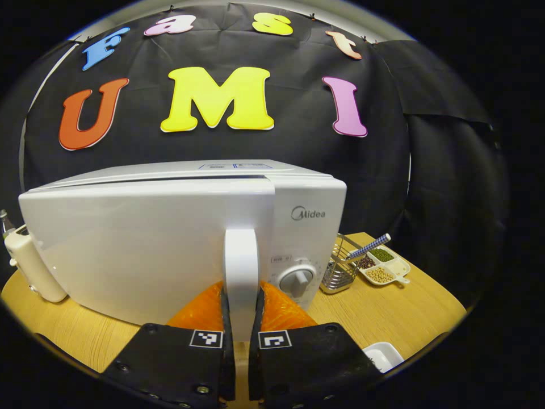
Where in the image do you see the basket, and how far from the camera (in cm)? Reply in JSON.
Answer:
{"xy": [337, 272], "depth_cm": 29.9}

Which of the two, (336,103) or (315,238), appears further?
(336,103)

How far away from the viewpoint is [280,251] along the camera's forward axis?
0.146m

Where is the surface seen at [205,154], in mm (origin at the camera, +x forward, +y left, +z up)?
(464, 184, 159)

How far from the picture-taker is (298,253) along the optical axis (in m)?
0.152

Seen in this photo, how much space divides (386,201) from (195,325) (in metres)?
0.844

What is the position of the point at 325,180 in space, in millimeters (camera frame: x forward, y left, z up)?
(143, -44, 22)

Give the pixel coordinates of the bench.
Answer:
(396,307)

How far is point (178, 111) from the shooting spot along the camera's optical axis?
0.403 m

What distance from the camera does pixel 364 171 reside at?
2.055ft

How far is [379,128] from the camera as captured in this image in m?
0.606

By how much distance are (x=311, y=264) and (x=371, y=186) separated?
0.629 metres

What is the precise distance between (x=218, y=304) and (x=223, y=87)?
1.923 feet

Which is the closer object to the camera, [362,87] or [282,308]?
[282,308]

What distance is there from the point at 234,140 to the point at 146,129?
0.266 metres

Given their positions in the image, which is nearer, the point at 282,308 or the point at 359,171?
the point at 282,308

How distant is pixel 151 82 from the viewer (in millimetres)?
340

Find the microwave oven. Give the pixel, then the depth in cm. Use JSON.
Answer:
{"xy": [181, 226], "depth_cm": 10.8}

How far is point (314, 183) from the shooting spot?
0.135 m

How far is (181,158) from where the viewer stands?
443 mm
